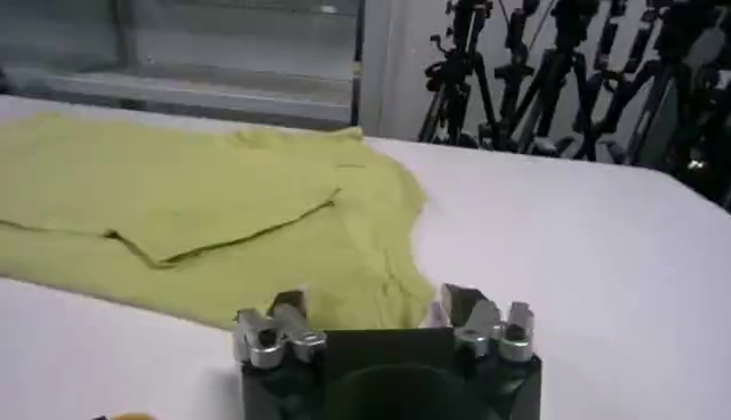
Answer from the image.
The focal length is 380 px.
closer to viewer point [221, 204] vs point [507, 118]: point [221, 204]
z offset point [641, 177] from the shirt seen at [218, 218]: 176mm
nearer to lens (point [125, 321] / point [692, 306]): point [125, 321]
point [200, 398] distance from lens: 170mm
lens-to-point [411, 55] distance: 1366mm
